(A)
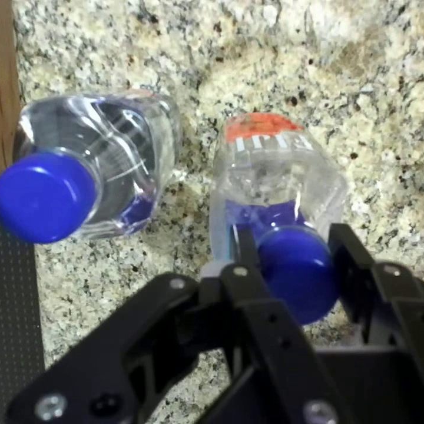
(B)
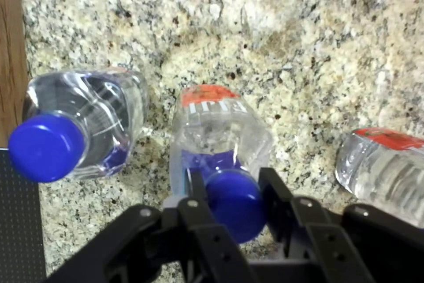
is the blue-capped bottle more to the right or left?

left

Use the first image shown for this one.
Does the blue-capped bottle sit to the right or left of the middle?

left

